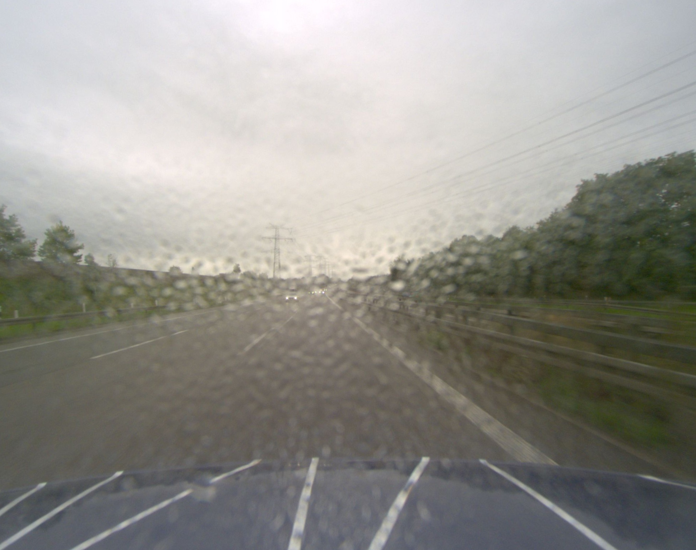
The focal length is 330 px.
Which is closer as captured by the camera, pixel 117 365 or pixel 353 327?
pixel 117 365

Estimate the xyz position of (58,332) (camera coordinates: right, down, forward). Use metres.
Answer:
(-14.05, 2.75, 14.27)

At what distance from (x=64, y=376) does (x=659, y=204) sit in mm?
62860

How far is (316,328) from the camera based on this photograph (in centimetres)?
1458

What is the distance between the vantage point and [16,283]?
2863cm

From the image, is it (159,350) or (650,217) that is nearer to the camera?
(159,350)

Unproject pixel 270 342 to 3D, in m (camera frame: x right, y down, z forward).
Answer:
(-2.57, 2.23, 10.28)

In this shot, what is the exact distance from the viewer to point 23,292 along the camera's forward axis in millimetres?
27790

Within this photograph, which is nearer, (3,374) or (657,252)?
(3,374)

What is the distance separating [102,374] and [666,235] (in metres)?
54.5

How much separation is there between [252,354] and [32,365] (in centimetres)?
552

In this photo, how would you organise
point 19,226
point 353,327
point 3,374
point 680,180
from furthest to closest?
point 680,180, point 19,226, point 353,327, point 3,374

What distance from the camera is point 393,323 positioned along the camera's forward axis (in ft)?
51.1

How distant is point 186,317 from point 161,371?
17.3 meters

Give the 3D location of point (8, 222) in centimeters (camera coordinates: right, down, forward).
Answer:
(-3843, -585, 3343)

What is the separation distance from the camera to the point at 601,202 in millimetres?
51312

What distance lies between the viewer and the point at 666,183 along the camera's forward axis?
4338cm

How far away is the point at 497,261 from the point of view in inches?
2586

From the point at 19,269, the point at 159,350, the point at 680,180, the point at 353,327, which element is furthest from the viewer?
the point at 680,180

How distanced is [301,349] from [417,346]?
10.9 feet

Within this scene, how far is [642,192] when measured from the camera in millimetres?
44982

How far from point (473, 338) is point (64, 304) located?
39.1 meters

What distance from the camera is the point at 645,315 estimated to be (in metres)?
24.6
